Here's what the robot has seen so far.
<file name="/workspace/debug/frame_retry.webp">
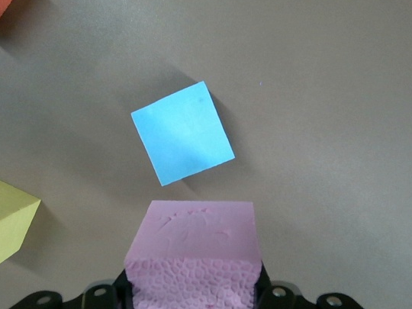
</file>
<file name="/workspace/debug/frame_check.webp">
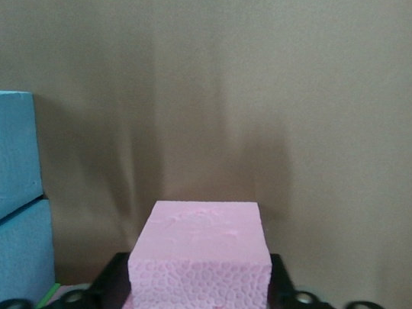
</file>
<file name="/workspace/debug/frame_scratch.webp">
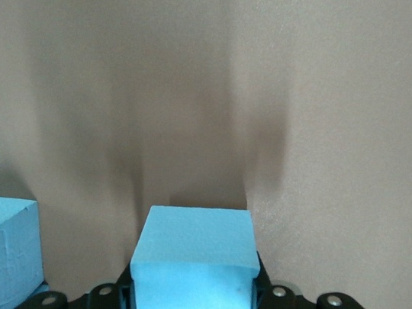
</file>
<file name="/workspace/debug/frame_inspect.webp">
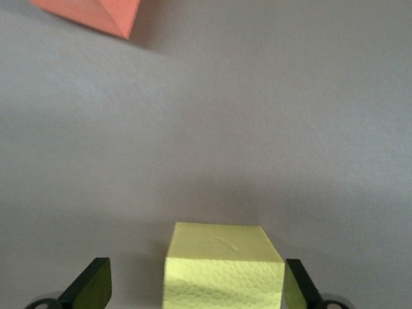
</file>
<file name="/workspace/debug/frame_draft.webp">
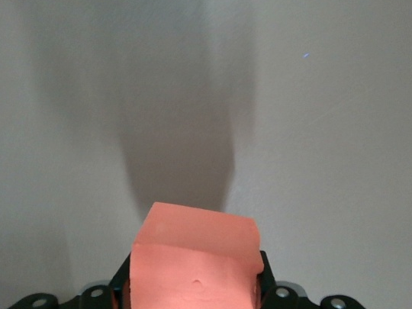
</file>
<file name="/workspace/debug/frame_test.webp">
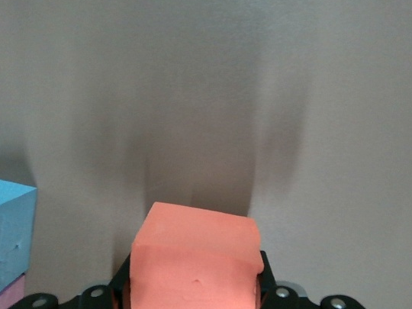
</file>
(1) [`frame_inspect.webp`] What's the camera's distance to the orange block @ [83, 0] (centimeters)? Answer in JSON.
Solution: {"answer_cm": 15.8}
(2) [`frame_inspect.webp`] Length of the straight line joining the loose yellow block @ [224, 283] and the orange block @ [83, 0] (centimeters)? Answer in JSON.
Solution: {"answer_cm": 16.3}
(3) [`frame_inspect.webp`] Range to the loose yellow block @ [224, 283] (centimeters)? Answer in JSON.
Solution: {"answer_cm": 14.7}
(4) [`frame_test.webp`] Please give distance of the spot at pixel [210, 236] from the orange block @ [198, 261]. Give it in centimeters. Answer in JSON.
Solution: {"answer_cm": 1.8}
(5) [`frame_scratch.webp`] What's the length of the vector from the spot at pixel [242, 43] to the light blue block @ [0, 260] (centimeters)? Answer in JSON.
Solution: {"answer_cm": 17.6}
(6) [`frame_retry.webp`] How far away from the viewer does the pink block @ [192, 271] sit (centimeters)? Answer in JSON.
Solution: {"answer_cm": 12.3}
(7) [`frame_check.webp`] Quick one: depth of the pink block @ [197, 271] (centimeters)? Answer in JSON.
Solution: {"answer_cm": 11.8}
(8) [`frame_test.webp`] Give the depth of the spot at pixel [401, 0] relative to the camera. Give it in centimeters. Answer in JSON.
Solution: {"answer_cm": 17.0}
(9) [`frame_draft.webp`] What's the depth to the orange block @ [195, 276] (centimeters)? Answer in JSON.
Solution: {"answer_cm": 12.6}
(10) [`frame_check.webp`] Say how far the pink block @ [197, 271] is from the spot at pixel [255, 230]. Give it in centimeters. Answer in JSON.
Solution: {"answer_cm": 3.7}
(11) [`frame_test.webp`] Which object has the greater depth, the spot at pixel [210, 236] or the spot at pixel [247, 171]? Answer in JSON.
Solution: {"answer": "spot at pixel [247, 171]"}
